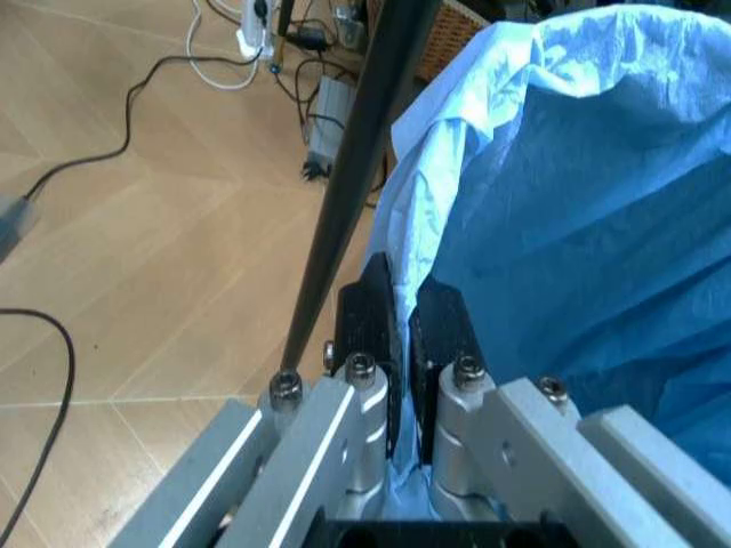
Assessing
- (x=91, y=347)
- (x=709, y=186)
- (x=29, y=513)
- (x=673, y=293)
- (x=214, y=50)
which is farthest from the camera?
(x=214, y=50)

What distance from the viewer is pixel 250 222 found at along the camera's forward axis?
854mm

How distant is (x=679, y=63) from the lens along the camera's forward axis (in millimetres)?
135

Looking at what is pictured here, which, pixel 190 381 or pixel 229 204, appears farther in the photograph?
pixel 229 204

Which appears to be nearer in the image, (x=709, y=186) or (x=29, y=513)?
(x=709, y=186)

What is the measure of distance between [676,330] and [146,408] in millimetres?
705

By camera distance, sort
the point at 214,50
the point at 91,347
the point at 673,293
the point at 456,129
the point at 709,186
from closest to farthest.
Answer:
the point at 456,129 < the point at 709,186 < the point at 673,293 < the point at 91,347 < the point at 214,50

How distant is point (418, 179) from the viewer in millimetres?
100

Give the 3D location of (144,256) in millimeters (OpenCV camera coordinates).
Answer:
(-444, -32, 740)

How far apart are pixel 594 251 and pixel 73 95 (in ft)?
3.556

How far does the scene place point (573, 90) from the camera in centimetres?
12.9

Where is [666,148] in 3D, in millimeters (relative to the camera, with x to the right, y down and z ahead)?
(129, -41, 157)

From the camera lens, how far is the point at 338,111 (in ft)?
3.411

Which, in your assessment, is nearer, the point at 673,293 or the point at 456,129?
the point at 456,129

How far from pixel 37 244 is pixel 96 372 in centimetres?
23.6

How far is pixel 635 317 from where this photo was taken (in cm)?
20.1

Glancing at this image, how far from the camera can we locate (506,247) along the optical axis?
0.200 m

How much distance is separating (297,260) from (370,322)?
2.505 feet

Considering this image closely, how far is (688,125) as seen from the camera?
0.486 ft

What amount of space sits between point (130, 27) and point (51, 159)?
405 mm

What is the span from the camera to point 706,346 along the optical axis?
7.10 inches

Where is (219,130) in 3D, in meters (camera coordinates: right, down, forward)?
(-0.372, -0.282, 0.944)

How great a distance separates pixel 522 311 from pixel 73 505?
66.1 cm
